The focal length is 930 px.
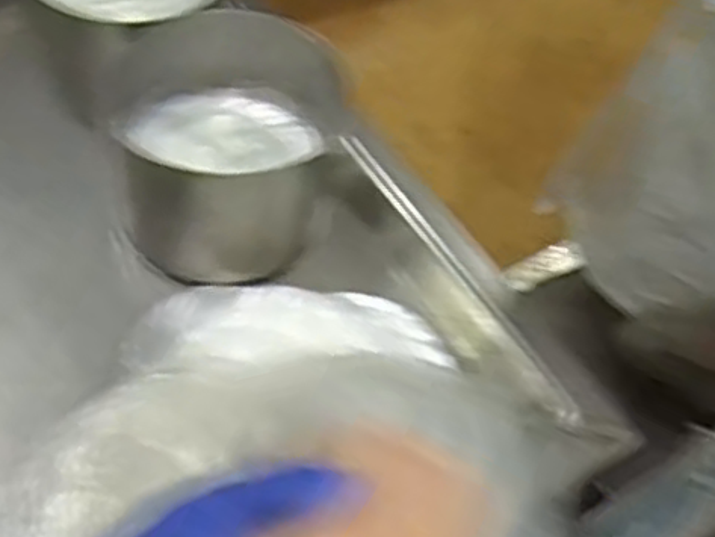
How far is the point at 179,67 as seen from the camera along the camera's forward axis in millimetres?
610

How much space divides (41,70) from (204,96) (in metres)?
0.13

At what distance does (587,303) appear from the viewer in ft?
4.14

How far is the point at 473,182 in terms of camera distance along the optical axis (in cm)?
169.7

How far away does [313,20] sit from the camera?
1.98 meters

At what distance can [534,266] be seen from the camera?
129.7 centimetres

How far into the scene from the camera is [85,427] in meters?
0.51

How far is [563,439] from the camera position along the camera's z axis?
0.56 m

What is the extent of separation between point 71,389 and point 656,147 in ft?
2.14

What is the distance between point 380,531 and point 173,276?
291 millimetres

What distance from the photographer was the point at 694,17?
0.85 meters

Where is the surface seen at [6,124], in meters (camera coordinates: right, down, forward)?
(-0.252, -0.103, 0.640)

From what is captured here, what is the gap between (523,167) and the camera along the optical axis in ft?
5.82

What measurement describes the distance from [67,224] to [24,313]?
6.9 cm

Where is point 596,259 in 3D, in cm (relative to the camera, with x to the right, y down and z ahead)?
(26.9, -1.2, 110.1)

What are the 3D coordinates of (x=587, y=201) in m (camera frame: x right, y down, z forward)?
(0.250, -0.076, 1.061)
